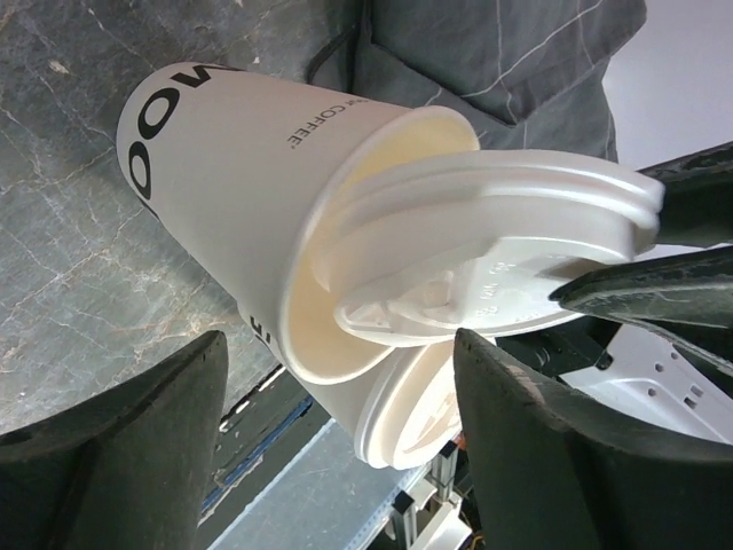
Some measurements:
Question: Is the round white plastic sip lid seen at [466, 232] left or right of the gripper, and by how much?
Answer: Close to 2.7 centimeters right.

Question: Estimate the distance from the fingertips to the grey checked cloth seen at [503, 60].
Answer: About 19.4 centimeters straight-line.

